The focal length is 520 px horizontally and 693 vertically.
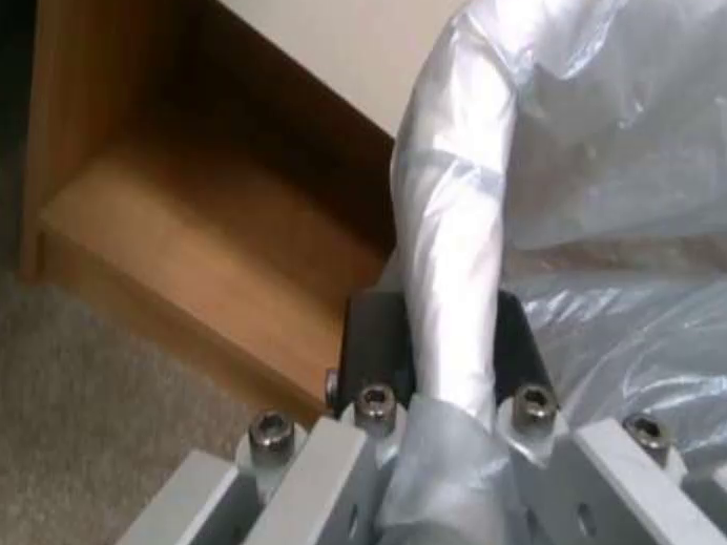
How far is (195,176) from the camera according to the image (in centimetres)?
55.4

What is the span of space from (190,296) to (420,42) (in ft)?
0.962

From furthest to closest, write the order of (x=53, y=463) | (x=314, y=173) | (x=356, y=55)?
1. (x=314, y=173)
2. (x=53, y=463)
3. (x=356, y=55)

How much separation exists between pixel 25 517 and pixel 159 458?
0.100 metres

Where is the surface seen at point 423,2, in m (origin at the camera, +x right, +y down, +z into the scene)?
(0.032, -0.107, 0.270)

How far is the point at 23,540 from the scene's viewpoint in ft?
1.242

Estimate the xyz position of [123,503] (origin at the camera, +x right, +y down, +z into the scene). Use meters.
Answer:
(-0.196, 0.142, 0.422)

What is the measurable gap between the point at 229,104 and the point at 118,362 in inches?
11.10

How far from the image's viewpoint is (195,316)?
0.466 meters

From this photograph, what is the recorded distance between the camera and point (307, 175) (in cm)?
64.8

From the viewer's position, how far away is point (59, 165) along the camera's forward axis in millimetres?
445

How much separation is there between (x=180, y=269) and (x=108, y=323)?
0.079m

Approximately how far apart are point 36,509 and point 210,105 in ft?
1.229

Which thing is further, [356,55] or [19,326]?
[19,326]

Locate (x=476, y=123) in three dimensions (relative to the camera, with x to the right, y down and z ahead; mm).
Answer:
(27, -26, 121)

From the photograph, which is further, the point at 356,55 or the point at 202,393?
the point at 202,393

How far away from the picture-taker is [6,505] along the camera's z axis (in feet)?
1.260

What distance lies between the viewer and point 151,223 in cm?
49.6

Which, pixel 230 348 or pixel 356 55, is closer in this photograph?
pixel 356 55

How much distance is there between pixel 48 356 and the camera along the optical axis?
45.0 centimetres

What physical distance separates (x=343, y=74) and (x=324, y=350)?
0.869 ft

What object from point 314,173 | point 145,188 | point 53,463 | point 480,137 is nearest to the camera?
point 480,137

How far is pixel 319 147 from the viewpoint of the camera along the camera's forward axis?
690mm
